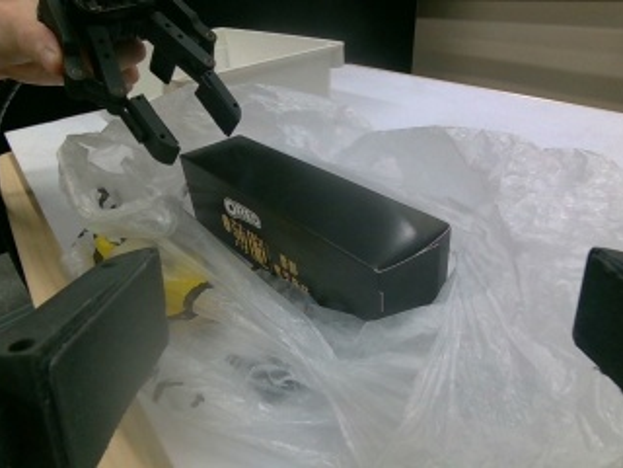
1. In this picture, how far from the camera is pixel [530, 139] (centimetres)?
38.8
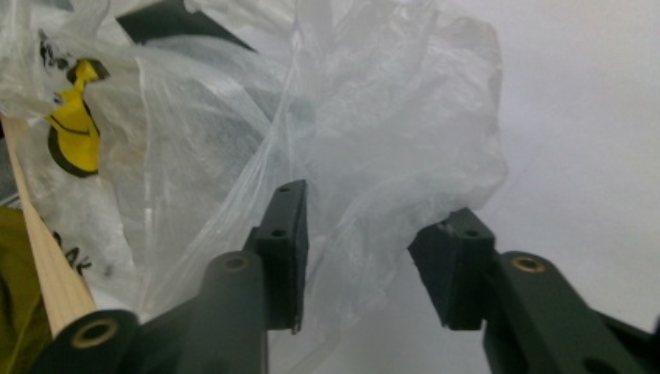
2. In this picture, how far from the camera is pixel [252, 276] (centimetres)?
6.5
